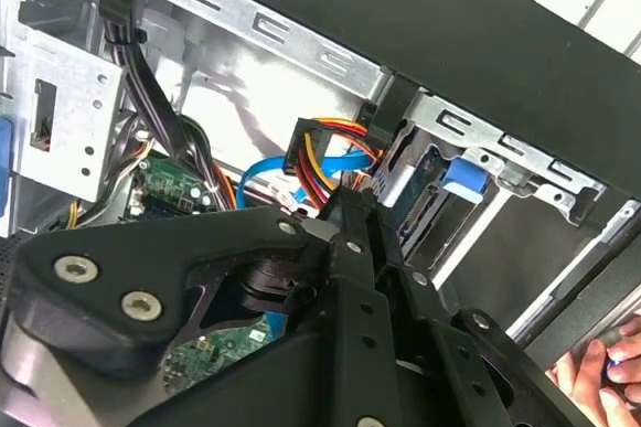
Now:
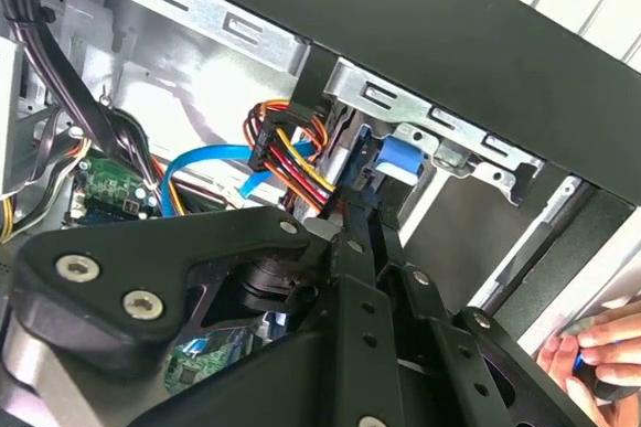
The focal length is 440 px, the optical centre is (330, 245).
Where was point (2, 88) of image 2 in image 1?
[106, 107]
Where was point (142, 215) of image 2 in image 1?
[196, 213]
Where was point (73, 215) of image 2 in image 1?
[132, 212]
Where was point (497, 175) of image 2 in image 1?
[557, 196]
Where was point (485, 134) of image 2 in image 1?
[553, 159]
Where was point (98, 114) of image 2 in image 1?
[177, 124]
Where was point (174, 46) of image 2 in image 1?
[233, 53]
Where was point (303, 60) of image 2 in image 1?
[386, 88]
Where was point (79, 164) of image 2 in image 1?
[140, 164]
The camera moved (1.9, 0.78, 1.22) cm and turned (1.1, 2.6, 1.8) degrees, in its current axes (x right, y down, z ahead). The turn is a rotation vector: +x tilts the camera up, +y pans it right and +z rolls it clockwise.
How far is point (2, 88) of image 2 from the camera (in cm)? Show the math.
Same point in image 1: (106, 107)
Lens distortion: small
Corrected for the turn = (106, 107) rotated by (-1.1, -2.6, -1.8) degrees = (77, 120)
Shift in x = 77 - 2 = 75 px
Pixels from centre = 77 - 330 = -253 px
Depth = (focal length × move right - pixels from centre × move ahead) / shift = (440 × 1.9 - (-253) × 1.22) / 75 = (836 - (-308.66)) / 75 = 1144.66 / 75 = 15.3 cm
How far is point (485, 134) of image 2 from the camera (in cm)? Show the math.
Same point in image 1: (553, 159)
Lens distortion: small
Corrected for the turn = (553, 159) rotated by (-1.1, -2.6, -1.8) degrees = (525, 163)
Shift in x = 525 - 485 = 40 px
Pixels from centre = 525 - 330 = 195 px
Depth = (focal length × move right - pixels from centre × move ahead) / shift = (440 × 1.9 - 195 × 1.22) / 40 = (836 - 237.9) / 40 = 598.1 / 40 = 15.0 cm
